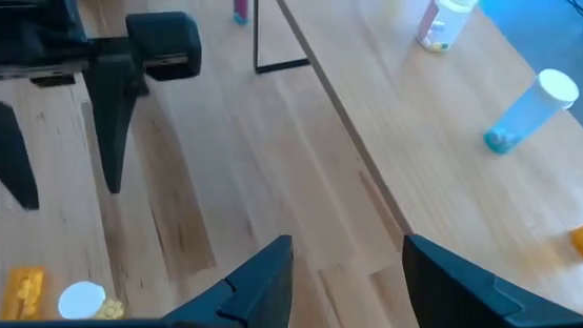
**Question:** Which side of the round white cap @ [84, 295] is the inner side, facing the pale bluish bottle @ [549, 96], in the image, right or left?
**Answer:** right

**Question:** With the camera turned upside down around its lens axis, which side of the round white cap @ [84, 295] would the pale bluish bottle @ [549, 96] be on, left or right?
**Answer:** left

